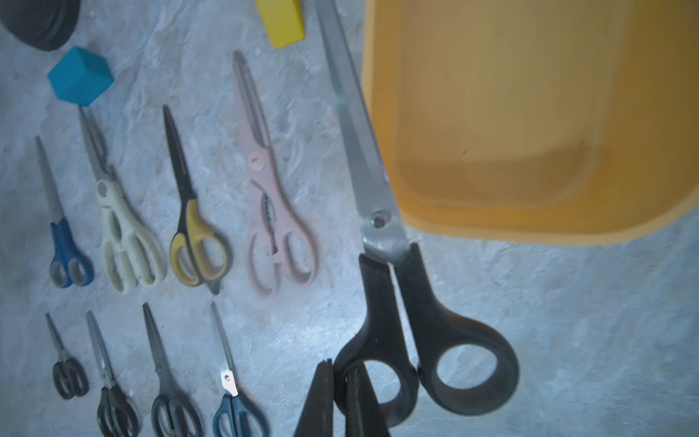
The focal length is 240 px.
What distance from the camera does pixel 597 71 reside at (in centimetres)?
16.0

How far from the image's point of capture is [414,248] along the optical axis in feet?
0.273

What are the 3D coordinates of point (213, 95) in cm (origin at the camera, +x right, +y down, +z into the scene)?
(-12.6, -12.0, 24.0)

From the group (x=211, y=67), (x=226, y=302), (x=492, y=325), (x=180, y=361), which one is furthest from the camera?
(x=180, y=361)

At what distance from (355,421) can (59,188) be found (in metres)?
0.455

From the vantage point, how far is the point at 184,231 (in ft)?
0.862

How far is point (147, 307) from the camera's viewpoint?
0.302m

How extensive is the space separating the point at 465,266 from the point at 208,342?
287mm

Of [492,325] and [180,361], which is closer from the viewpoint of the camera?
[492,325]

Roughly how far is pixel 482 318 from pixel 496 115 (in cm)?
14.9

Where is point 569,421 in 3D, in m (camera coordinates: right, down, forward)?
(0.185, 0.146, 0.197)

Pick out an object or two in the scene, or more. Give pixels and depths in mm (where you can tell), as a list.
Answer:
- storage box (530, 230)
- big black scissors (378, 223): 84 mm

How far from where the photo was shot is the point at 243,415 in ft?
0.925

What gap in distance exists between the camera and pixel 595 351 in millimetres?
186

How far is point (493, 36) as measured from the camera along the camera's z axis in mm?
173

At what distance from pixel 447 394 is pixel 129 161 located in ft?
1.189

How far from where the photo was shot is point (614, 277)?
0.580ft
